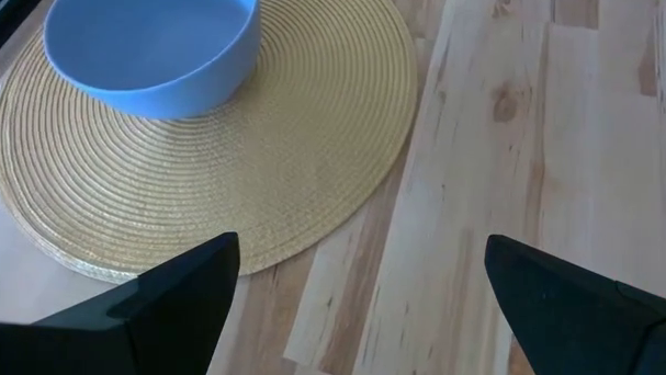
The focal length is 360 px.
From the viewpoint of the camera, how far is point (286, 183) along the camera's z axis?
0.272m

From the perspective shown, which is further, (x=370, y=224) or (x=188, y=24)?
(x=188, y=24)

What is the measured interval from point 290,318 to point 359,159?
0.126 meters

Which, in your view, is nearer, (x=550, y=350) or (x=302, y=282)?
(x=550, y=350)

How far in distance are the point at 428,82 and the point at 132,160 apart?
0.254 m

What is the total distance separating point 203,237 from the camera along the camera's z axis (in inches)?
10.14

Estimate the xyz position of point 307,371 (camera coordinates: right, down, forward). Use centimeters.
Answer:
(-1.6, 11.4, 21.8)

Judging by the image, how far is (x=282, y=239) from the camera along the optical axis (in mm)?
254

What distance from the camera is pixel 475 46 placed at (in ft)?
1.048

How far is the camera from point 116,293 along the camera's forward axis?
0.068 metres

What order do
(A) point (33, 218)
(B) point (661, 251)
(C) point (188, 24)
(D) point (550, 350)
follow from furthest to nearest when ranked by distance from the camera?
(C) point (188, 24)
(A) point (33, 218)
(B) point (661, 251)
(D) point (550, 350)

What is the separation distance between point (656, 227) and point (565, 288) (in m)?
0.245

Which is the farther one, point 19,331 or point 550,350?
point 550,350

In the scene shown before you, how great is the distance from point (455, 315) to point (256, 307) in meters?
0.131

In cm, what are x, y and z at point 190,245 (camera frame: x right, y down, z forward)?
(-10.2, 4.1, 25.6)

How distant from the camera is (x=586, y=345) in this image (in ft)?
0.226

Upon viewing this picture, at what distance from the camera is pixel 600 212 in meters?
0.250

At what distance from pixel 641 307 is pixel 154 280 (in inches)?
3.69

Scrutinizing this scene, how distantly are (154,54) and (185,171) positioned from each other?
113mm

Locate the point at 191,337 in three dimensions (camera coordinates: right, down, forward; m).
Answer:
(-0.031, 0.033, 0.078)

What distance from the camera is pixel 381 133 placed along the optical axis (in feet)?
0.937

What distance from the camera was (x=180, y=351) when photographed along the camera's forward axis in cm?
7.4

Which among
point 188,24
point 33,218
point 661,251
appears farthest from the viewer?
point 188,24
